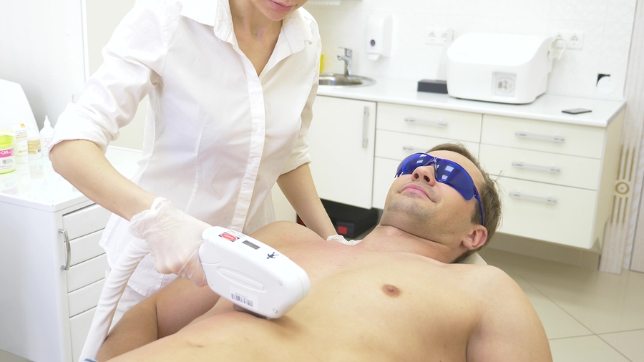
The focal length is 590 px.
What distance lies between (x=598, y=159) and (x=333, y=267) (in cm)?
195

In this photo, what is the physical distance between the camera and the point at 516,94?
3.04 meters

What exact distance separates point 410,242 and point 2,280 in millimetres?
1600

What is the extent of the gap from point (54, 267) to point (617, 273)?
121 inches

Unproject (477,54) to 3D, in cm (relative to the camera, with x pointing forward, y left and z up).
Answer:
(316, -83, 68)

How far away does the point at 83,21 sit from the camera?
101 inches

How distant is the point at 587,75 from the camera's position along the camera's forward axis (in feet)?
11.0

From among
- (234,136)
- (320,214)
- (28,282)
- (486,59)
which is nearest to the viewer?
(234,136)

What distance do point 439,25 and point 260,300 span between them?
305 centimetres

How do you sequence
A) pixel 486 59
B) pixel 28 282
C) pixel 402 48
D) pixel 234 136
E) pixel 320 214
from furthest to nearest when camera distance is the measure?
pixel 402 48
pixel 486 59
pixel 28 282
pixel 320 214
pixel 234 136

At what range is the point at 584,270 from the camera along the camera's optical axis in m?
3.54

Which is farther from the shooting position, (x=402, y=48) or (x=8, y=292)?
(x=402, y=48)

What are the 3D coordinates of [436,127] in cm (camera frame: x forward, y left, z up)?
(315, -61, 28)

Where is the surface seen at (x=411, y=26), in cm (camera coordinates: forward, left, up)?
(378, -57, 98)

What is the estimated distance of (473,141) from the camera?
3078 mm

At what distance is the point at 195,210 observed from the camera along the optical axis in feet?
4.63

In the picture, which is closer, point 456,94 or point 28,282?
point 28,282

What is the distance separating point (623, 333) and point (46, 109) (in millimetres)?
2965

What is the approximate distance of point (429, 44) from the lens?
12.3ft

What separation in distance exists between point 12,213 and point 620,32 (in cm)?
311

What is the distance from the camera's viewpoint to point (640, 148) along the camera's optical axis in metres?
3.33

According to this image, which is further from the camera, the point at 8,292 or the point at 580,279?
the point at 580,279

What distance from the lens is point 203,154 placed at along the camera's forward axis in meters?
1.36
